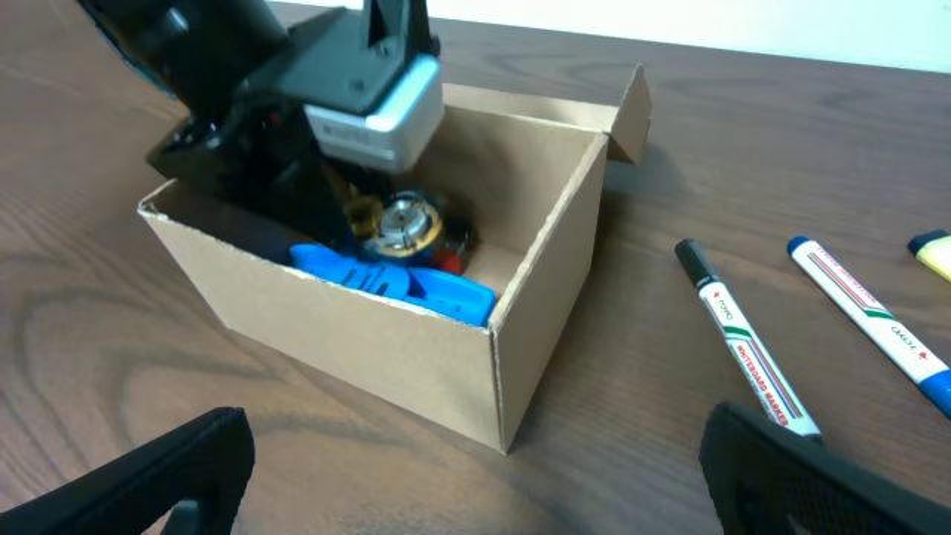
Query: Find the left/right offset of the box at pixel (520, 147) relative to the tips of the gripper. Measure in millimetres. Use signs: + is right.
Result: +26
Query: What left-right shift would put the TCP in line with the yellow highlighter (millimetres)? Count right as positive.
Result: +269
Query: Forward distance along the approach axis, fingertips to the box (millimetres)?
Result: 194
